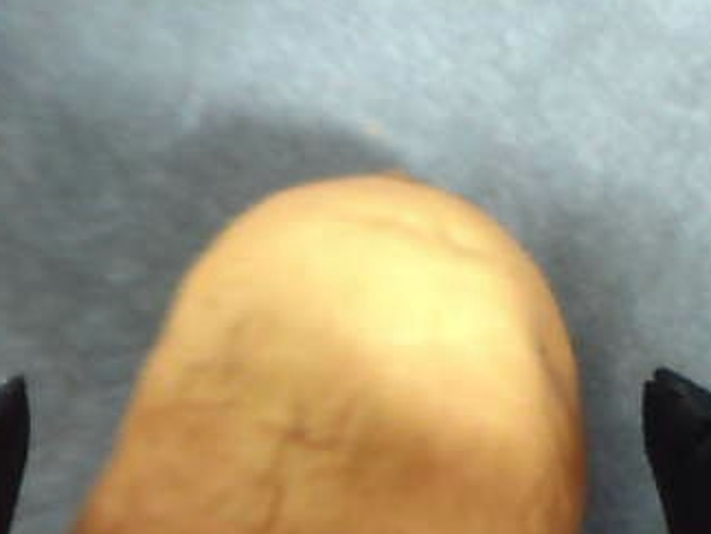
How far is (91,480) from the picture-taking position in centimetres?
17.3

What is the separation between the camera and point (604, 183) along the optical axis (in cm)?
16.9

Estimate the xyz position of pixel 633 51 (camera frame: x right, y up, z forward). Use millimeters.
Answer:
(48, 37, 171)

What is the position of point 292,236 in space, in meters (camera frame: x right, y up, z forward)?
(-0.008, 0.004, 0.125)

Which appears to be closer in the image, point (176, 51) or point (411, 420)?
point (411, 420)

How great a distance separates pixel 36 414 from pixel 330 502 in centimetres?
8.1

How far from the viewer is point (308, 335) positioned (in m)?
0.117

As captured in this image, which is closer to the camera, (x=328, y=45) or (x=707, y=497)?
(x=707, y=497)

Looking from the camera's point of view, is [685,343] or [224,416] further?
[685,343]

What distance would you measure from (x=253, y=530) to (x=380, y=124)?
0.274ft

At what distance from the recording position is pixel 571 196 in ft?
0.556

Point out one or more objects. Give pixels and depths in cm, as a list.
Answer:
- potato [345,471]: 11.3 cm

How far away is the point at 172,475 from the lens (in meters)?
0.115

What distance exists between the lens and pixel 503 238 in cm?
13.8

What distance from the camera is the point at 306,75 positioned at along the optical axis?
0.576 feet

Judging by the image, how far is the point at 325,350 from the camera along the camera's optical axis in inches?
4.60

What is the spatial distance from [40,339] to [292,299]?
0.075 m

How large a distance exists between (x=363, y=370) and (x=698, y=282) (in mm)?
75
